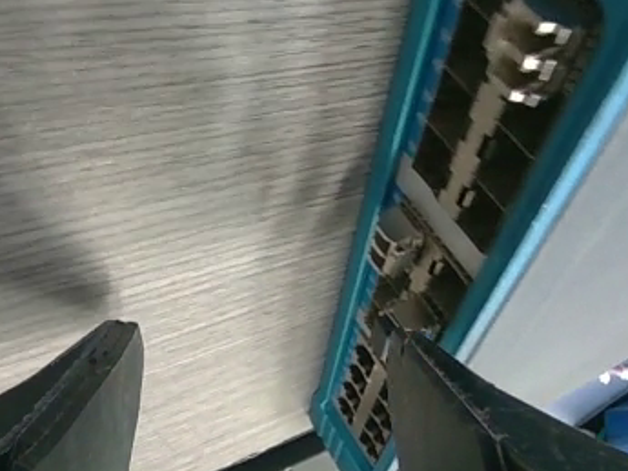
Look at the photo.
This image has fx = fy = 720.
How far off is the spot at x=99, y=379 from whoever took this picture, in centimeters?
10.9 cm
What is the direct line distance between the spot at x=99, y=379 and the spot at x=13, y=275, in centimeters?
3.0 cm
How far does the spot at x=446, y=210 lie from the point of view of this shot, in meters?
0.144 m
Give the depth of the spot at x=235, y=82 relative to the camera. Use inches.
4.6 in
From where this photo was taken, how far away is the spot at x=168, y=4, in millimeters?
99 mm
